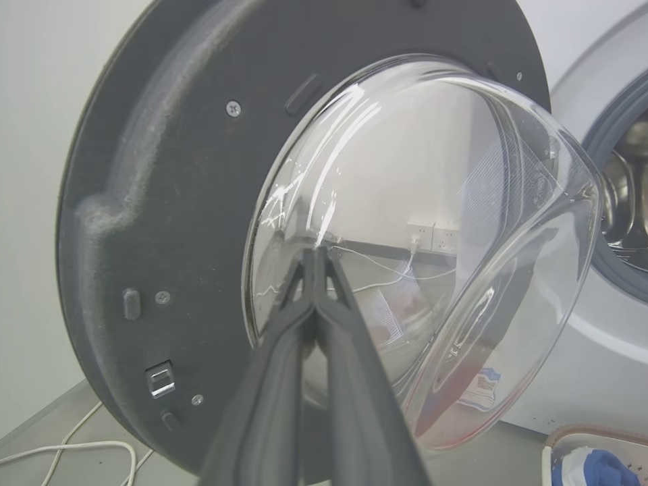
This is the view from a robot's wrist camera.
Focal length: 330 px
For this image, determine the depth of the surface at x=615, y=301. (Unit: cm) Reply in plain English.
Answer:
The distance from the camera to the surface at x=615, y=301 is 45.0 cm.
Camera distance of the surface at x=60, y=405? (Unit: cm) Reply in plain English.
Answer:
The photo places the surface at x=60, y=405 at a depth of 80.6 cm.
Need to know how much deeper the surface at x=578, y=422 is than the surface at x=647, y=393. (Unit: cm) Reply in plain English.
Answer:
The surface at x=578, y=422 sits deeper in the scene than the surface at x=647, y=393, by 7.3 cm.
